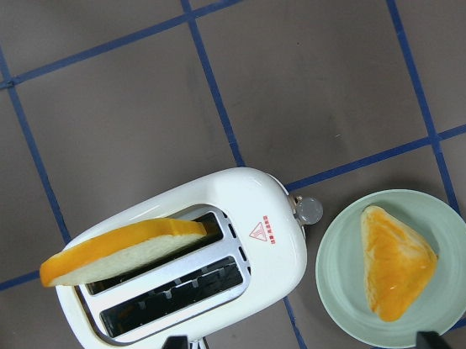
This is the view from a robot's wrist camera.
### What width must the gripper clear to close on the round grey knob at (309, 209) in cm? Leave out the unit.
2.3

